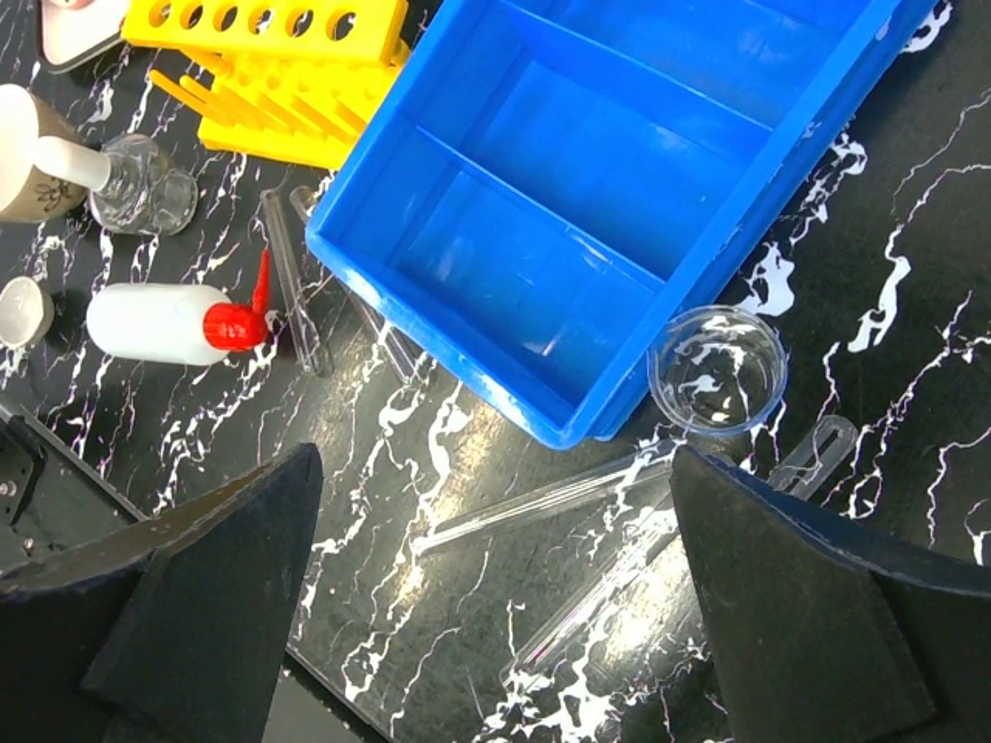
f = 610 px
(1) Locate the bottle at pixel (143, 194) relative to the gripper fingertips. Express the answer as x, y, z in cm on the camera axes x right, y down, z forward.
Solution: -27.1, -15.9, 30.7
